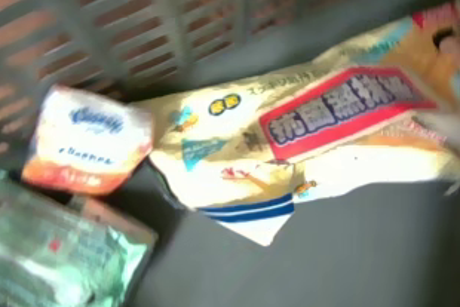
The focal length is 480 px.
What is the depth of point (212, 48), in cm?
27.7
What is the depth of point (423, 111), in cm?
22.6
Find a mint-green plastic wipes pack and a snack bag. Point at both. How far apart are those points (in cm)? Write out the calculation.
Mint-green plastic wipes pack: at (55, 254), depth ~ 24.2 cm
Snack bag: at (92, 141), depth ~ 23.0 cm
Gap across the image ~ 6.1 cm
Depth gap = 24.2 - 23.0 = 1.2 cm
Straight-line distance = sqrt(gap across the image**2 + depth gap**2) = sqrt(6.1**2 + 1.2**2) = 6.2 cm
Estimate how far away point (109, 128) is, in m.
0.232
